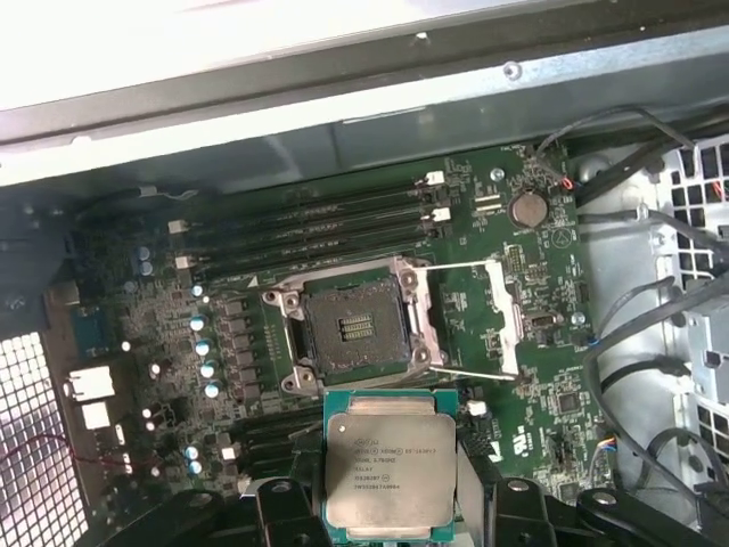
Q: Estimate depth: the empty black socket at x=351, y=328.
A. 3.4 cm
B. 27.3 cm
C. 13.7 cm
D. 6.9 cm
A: B
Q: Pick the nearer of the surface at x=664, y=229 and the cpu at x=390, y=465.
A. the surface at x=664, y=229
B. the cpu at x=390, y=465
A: B
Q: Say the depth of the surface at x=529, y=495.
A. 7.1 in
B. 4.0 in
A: B
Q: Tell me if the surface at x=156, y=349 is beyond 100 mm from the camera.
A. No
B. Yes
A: B
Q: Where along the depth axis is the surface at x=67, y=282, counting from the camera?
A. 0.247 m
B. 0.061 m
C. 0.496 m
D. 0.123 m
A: A
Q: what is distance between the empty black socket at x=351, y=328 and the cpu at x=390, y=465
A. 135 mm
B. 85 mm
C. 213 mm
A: A
